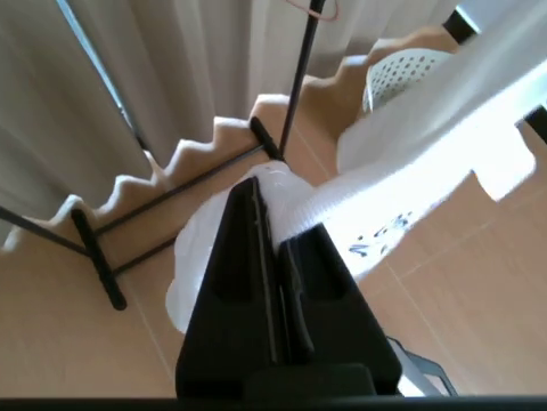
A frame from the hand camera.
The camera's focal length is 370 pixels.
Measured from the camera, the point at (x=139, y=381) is 117 centimeters away.
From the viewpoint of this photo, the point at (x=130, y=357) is 119 centimeters away.
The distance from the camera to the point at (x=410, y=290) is 134 centimeters.
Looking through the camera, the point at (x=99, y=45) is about 72 centimeters away.
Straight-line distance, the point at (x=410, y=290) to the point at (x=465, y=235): 30 centimeters.
